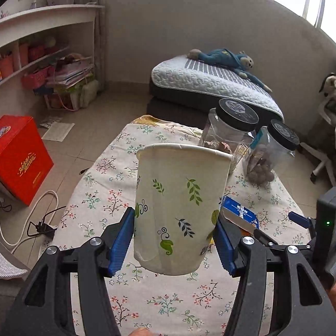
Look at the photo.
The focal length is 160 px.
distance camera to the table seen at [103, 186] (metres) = 0.32
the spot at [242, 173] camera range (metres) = 0.40
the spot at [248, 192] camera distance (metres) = 0.36
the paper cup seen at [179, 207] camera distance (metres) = 0.09
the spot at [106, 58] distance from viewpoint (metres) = 0.95
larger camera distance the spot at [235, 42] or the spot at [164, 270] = spot at [235, 42]
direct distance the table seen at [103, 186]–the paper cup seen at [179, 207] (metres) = 0.28
